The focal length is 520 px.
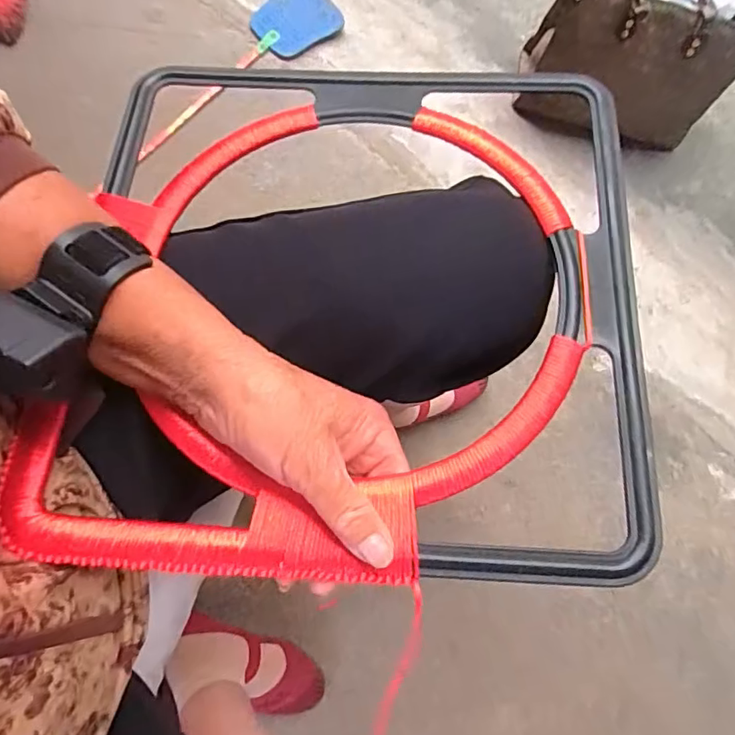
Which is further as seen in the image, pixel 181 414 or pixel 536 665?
pixel 536 665

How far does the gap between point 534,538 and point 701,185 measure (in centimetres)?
70.1

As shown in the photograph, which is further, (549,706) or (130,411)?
(549,706)

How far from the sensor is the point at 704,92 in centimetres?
83.5

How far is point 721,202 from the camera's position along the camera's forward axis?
95.1 centimetres

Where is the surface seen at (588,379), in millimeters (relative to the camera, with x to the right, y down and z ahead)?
(364, 21, 861)

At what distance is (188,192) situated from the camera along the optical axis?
13.35 inches

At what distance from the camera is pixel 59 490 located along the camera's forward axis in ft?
0.886

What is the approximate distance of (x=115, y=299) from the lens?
0.247m

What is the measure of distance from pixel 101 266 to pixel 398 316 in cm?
15.8

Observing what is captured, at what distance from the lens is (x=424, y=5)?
3.261 ft

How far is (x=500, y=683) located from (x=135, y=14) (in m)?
1.257

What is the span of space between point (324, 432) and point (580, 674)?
2.529 feet

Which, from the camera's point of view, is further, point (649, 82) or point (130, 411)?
point (649, 82)

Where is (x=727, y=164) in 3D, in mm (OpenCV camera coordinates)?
(655, -369, 958)

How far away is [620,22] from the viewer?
75.6 cm

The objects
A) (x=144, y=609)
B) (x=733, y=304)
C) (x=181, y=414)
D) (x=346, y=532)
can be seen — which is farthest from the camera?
(x=733, y=304)

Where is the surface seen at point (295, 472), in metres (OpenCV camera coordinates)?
(-0.033, 0.049, 0.241)

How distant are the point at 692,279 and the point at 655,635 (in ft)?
1.959

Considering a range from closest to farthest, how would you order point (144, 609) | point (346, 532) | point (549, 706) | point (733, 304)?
point (346, 532)
point (144, 609)
point (549, 706)
point (733, 304)

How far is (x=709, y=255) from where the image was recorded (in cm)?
93.8

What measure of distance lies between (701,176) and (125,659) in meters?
1.112

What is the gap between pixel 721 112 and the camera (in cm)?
97.3
